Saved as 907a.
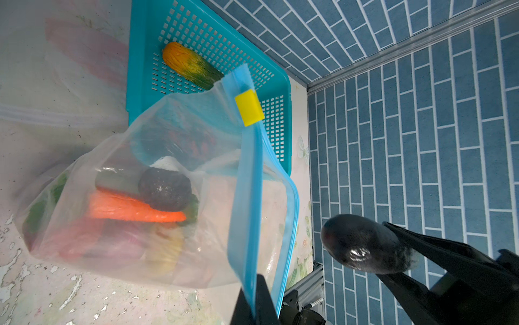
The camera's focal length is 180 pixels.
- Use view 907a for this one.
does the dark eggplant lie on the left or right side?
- right
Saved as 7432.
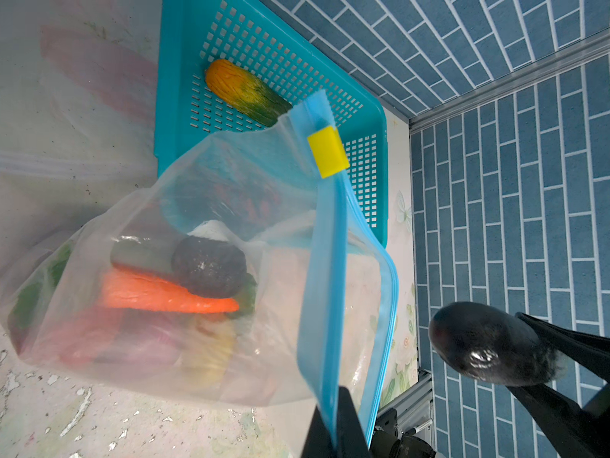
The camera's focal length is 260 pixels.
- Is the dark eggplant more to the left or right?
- right
